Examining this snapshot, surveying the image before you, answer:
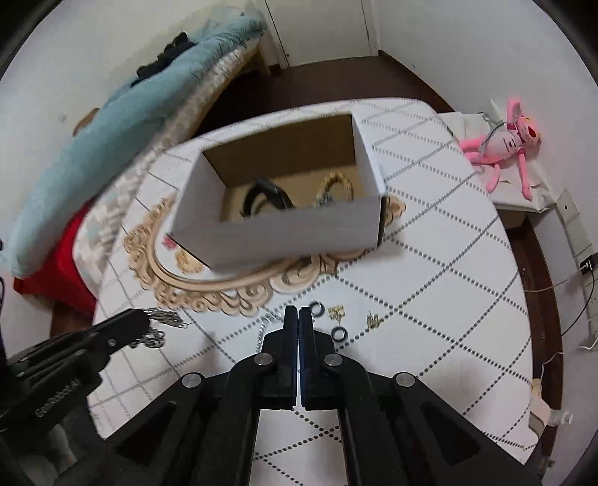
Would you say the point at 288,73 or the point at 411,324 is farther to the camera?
the point at 288,73

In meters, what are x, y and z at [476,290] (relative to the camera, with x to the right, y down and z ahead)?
(0.157, 0.032, 0.155)

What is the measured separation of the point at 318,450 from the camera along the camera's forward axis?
0.434 ft

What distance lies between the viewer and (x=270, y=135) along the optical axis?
0.718 feet

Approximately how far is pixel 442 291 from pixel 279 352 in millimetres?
153

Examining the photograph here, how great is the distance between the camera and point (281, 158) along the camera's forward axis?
0.808 ft

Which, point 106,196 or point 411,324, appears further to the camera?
point 106,196

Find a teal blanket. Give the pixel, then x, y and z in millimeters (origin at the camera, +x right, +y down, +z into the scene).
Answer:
(123,123), at (-411, -308, 362)

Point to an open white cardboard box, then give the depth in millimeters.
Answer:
(284, 232), 175 millimeters

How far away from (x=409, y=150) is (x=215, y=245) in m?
0.25

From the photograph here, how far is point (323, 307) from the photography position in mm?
187

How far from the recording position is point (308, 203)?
23.9 cm

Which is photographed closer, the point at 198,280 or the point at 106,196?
the point at 198,280

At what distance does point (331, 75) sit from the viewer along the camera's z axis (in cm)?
133.4

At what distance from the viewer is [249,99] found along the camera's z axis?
4.596ft

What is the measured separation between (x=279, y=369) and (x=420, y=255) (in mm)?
164

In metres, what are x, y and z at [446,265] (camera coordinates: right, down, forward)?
(0.132, 0.010, 0.174)

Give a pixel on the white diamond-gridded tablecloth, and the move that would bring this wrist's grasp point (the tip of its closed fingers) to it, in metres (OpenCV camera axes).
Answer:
(430, 232), offset (0.125, -0.057, 0.063)

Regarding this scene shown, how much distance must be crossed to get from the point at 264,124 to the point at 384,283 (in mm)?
321

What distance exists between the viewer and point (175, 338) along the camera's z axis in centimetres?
20.7
